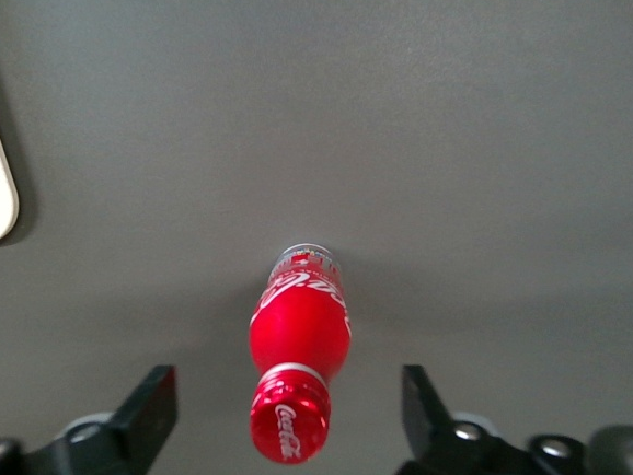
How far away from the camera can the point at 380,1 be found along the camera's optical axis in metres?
0.283

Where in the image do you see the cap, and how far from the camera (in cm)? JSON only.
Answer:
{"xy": [290, 432], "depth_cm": 14.7}

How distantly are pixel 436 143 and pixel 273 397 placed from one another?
8.67 inches

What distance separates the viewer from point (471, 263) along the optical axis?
31.5 centimetres

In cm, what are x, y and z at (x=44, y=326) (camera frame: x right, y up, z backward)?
(-21.0, -6.9, -32.0)

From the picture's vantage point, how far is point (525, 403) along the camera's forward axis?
1.101 feet

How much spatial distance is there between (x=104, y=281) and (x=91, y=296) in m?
0.016

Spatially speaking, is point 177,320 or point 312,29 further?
point 177,320

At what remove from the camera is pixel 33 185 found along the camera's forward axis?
301mm

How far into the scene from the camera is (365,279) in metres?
0.317

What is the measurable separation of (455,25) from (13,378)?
0.423 metres

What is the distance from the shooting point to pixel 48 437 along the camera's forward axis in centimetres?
33.7

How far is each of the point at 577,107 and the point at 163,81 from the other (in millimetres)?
291

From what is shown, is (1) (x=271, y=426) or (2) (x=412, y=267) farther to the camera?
(2) (x=412, y=267)

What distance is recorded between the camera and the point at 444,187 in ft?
1.002

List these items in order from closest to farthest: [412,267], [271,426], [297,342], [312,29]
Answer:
[271,426] < [297,342] < [312,29] < [412,267]

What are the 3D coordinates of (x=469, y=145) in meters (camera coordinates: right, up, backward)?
(0.109, 0.066, -0.300)

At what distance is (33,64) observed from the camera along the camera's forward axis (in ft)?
0.940
